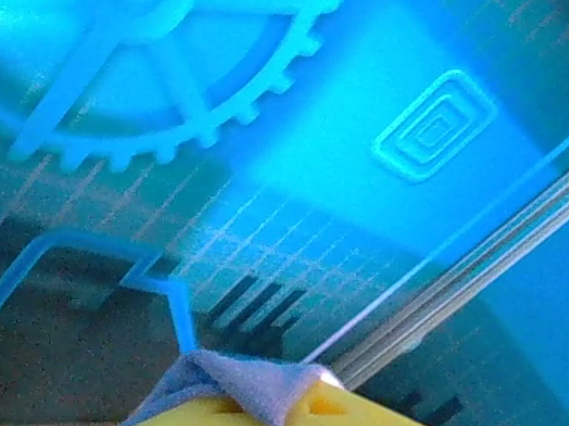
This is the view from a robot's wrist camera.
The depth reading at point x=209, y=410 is 7.8cm.
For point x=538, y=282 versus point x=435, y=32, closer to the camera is point x=435, y=32.
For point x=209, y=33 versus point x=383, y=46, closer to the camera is point x=209, y=33.
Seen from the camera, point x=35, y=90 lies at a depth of 36.2cm.
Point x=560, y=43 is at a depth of 54.5cm.
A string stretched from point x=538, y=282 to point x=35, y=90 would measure 64.3cm.
